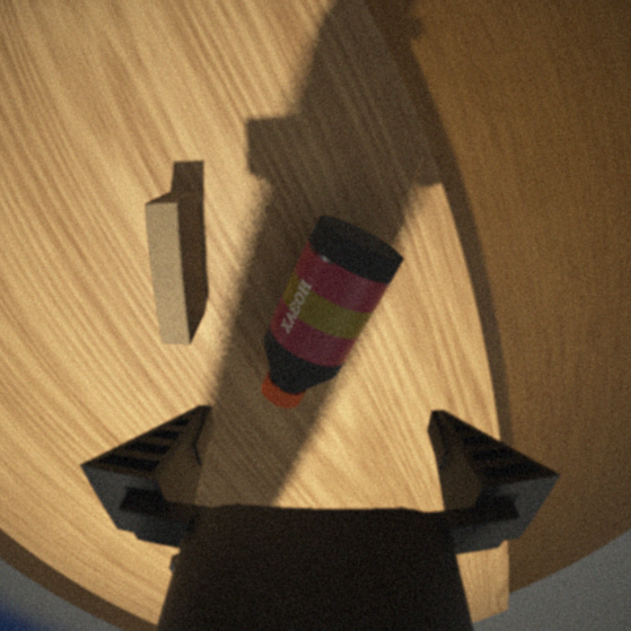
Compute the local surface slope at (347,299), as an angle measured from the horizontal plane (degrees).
3
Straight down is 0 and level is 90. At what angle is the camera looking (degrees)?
27
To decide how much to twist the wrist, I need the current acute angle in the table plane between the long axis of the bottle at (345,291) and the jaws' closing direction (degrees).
66
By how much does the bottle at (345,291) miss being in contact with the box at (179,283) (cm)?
4.5
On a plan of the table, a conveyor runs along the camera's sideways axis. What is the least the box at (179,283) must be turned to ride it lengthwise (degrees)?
87
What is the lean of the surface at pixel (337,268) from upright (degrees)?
66
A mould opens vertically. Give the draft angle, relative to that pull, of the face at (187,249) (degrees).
0
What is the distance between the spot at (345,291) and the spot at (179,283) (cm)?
9.4
